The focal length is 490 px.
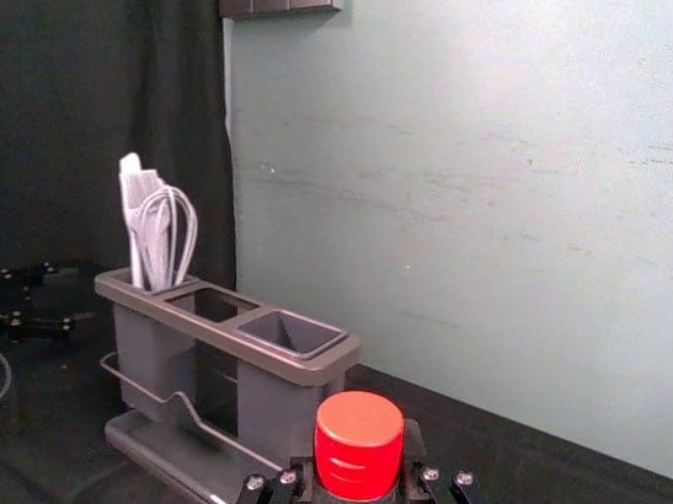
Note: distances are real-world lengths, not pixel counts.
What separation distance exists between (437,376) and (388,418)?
809mm

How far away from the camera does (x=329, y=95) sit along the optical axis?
35.02 inches

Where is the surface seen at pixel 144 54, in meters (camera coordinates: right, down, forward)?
(-0.356, -0.367, 0.889)

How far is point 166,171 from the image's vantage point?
3.171 feet

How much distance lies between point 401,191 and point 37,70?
2.131 ft

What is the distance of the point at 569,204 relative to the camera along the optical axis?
28.27 inches

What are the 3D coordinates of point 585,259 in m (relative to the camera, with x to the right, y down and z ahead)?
(0.367, 0.012, 0.723)

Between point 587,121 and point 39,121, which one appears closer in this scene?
point 587,121

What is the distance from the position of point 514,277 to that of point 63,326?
2.102 ft

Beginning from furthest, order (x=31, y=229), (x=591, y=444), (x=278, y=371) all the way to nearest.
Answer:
1. (x=31, y=229)
2. (x=591, y=444)
3. (x=278, y=371)

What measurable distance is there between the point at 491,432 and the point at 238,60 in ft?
2.742

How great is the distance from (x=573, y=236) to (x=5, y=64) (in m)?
0.931

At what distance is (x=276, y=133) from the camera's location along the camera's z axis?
97.5 cm

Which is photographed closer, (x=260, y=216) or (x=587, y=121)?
(x=587, y=121)

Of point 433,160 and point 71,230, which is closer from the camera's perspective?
point 433,160

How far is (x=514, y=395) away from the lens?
2.710ft

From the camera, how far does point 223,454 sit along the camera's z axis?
1.359ft

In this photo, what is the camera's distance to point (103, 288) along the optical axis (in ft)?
1.281

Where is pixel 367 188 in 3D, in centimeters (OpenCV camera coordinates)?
(5.6, -11.5, 89.0)

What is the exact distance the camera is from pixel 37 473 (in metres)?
0.393

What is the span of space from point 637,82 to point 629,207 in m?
0.163

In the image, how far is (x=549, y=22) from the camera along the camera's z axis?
26.68 inches

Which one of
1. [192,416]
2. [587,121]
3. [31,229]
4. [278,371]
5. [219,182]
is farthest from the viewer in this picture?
[219,182]
